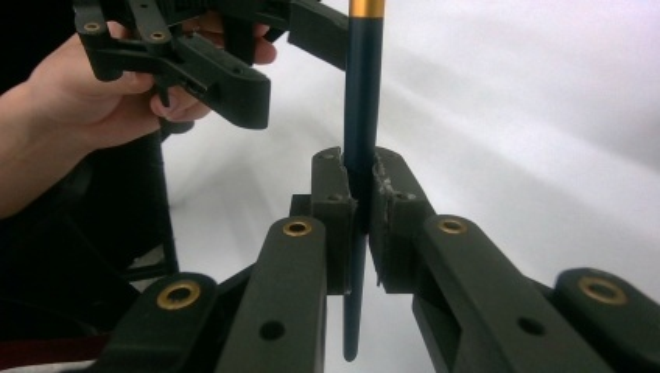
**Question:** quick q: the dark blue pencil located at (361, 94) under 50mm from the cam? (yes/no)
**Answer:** No

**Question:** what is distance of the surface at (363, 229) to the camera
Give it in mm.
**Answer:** 106mm

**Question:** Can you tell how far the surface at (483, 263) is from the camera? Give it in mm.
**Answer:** 62mm

